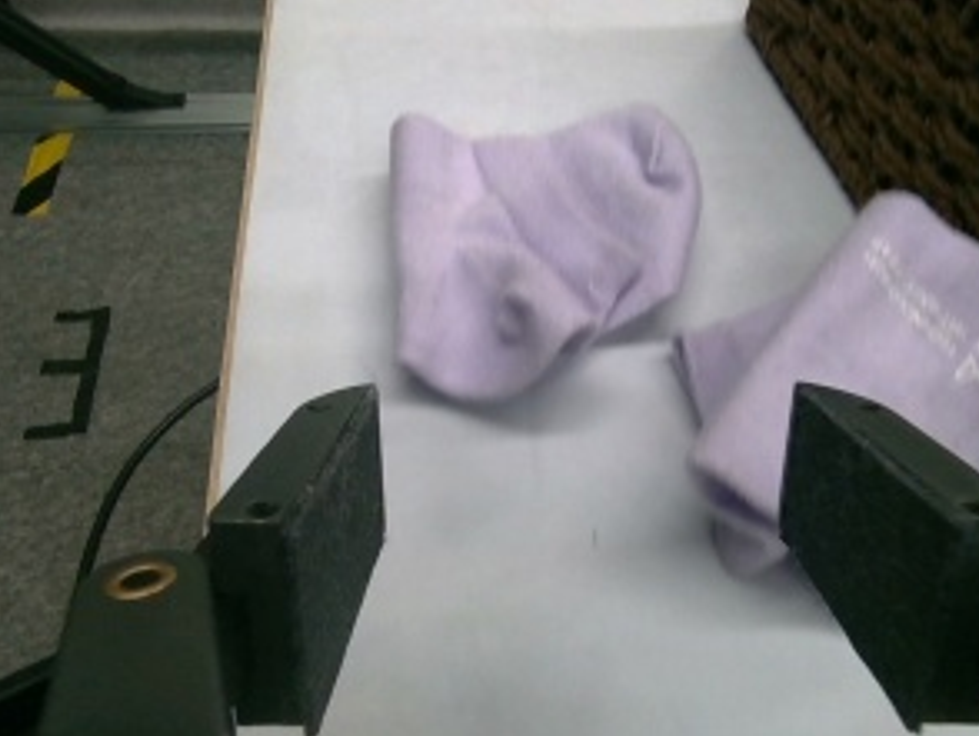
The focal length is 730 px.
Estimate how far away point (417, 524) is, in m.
0.16
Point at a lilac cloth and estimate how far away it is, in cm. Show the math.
Location: (541, 221)
Endpoints: (398, 258), (687, 249)
Apparent span = sqrt((687 - 398)**2 + (258 - 249)**2) = 289 px
Real span ~ 8.3 cm
Depth = focal length * real span / apparent span = 730 * 8.3 / 289 = 21.0 cm
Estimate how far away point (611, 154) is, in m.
0.23
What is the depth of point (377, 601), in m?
0.15
